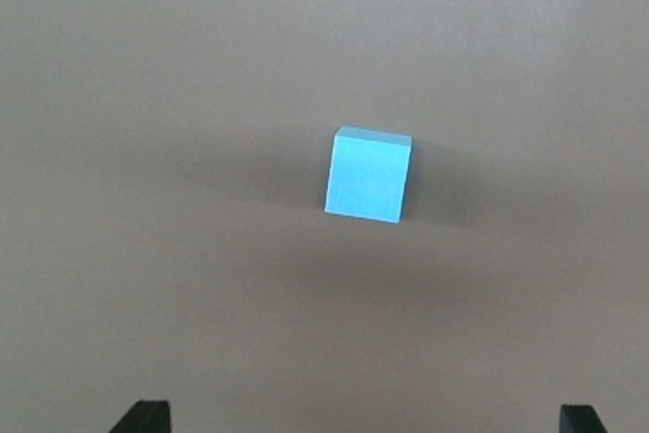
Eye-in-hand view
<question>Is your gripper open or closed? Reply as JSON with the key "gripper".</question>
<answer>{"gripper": "open"}</answer>
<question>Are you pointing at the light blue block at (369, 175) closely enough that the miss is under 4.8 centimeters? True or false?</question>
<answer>True.</answer>
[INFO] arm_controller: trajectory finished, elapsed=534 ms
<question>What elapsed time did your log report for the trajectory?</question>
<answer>534 ms</answer>
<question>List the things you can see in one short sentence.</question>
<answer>I can see a light blue block, a plain greyish surface and two dark gripper fingertips.</answer>
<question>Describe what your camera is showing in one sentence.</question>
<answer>A light blue block sits on a plain greyish-brown surface, casting soft shadows, with two dark gripper tips showing at the bottom edge.</answer>
